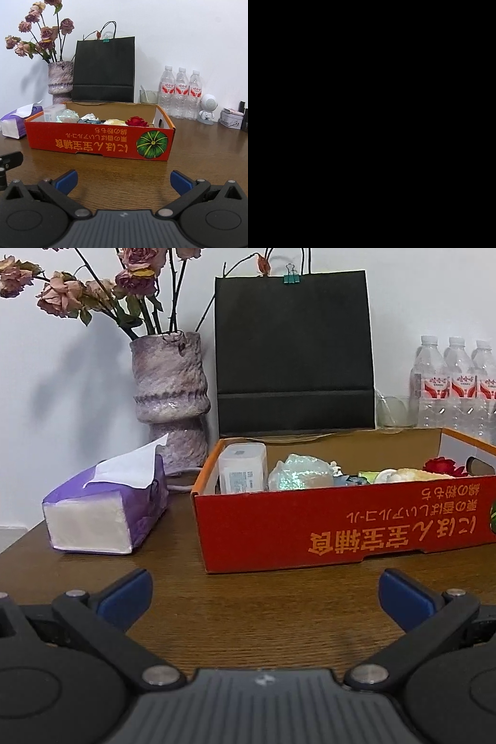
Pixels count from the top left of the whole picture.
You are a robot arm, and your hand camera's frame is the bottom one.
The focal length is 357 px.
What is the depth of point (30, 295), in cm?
61.2
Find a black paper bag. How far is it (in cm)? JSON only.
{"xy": [292, 354], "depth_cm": 53.4}
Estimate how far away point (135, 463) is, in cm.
35.7
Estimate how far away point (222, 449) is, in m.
0.44
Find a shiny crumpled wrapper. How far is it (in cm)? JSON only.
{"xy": [299, 473], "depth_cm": 29.9}
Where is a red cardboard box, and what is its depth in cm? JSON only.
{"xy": [363, 530], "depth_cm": 27.4}
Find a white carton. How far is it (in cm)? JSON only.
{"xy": [242, 469], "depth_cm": 31.9}
